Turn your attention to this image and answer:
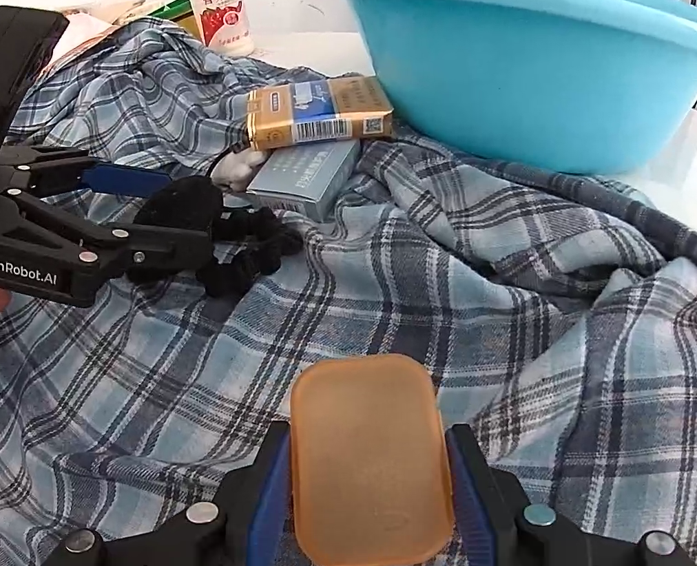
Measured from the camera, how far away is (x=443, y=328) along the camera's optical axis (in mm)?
172

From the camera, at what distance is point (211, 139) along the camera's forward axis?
0.32 m

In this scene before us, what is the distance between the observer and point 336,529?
0.10 meters

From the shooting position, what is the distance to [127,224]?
162 mm

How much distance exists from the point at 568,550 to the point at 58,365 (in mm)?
254

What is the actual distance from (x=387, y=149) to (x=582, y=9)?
0.14 metres

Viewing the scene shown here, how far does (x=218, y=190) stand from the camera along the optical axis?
231mm

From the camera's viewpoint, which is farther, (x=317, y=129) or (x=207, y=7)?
(x=207, y=7)

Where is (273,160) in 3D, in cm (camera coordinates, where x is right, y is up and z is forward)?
(-4.6, 7.6, 25.0)

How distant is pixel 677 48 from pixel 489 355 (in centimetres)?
17.1

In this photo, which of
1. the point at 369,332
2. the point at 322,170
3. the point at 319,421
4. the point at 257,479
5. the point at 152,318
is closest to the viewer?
the point at 257,479

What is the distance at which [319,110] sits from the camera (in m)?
0.24

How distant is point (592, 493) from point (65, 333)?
11.13 inches

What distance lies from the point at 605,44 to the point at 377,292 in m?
0.15

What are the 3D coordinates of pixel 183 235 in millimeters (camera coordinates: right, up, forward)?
(-74, 22, 179)

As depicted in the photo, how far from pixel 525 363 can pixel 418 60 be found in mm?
161

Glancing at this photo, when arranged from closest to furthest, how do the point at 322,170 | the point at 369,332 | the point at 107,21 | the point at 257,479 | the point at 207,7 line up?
the point at 257,479 < the point at 369,332 < the point at 322,170 < the point at 207,7 < the point at 107,21

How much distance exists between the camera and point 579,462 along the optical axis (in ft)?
0.42

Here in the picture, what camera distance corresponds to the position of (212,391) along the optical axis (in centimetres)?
17.6

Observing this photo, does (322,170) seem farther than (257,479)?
Yes

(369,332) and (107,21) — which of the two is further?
(107,21)

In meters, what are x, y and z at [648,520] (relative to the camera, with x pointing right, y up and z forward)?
(0.104, -0.080, 0.101)

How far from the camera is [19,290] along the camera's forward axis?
0.13 m
